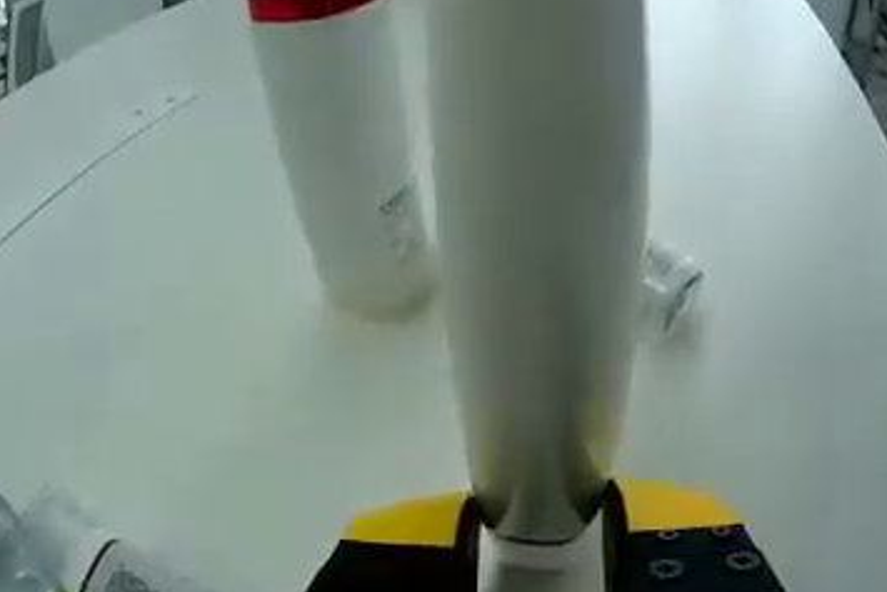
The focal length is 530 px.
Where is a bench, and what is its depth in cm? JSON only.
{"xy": [91, 313], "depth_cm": 19.6}
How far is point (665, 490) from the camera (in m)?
0.093
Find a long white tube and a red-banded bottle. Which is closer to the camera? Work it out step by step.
Long white tube: at (535, 91), depth ≈ 5.4 cm
Red-banded bottle: at (336, 91), depth ≈ 14.1 cm
Depths: 5.4 < 14.1
Closer: long white tube
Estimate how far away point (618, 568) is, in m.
0.073
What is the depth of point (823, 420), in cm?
16.0
